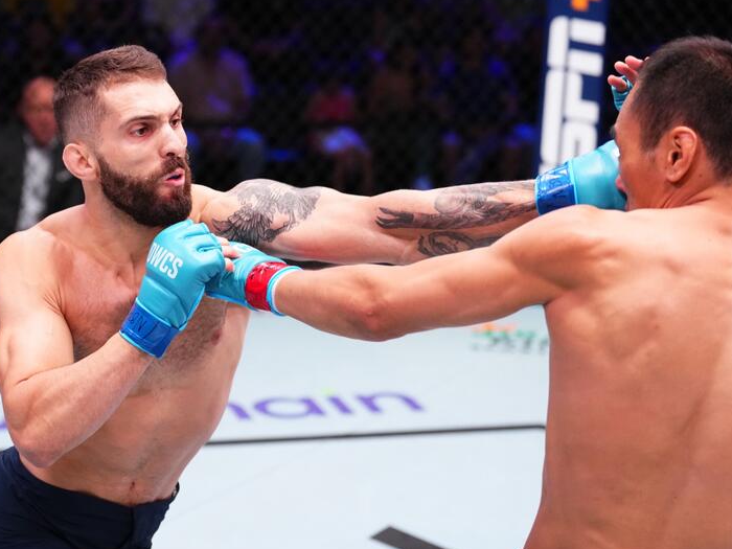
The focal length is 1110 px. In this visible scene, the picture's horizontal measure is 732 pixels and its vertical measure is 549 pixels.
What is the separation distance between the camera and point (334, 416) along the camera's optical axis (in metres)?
3.90

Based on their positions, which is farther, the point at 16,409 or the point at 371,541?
the point at 371,541

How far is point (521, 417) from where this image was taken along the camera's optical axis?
3936mm

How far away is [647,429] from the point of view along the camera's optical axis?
5.02 feet

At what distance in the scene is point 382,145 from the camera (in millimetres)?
6040

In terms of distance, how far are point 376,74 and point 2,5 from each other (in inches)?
83.3

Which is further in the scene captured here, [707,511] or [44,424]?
[44,424]

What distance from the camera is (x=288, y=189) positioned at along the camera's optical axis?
2.37m

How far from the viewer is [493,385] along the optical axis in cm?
430

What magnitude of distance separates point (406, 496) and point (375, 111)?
10.7 ft

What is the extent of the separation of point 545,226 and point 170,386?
0.95 m

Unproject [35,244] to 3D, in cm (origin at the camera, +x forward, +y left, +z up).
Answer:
(215, 64, 6)

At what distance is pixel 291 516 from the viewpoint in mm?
3088

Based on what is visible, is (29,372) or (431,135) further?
(431,135)

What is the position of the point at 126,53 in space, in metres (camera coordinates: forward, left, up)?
(2.15, 0.47, 0.43)

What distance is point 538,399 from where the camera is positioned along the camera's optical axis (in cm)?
414

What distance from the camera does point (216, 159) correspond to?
576cm

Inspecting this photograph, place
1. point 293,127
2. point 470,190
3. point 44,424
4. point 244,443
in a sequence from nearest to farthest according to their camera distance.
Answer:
1. point 44,424
2. point 470,190
3. point 244,443
4. point 293,127

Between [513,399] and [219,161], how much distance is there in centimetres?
234

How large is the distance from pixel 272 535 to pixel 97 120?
133 centimetres

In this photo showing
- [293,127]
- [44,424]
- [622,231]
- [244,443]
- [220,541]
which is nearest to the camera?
[622,231]

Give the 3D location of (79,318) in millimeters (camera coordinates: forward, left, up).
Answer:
(2134, 552, -85)

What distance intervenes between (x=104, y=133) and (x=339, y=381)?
2.31 meters
